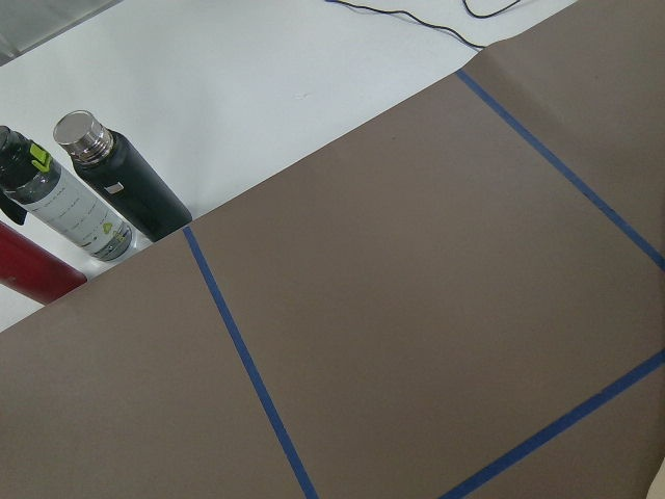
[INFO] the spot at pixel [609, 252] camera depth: 486 millimetres.
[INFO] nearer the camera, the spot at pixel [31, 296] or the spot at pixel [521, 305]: The spot at pixel [521, 305].
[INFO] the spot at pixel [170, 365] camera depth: 518 millimetres.
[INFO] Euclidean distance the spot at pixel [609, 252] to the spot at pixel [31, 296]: 694 millimetres.
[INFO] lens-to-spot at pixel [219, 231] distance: 583 millimetres.
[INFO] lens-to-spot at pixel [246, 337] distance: 517 millimetres.
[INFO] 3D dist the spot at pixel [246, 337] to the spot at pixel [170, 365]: 87 millimetres.
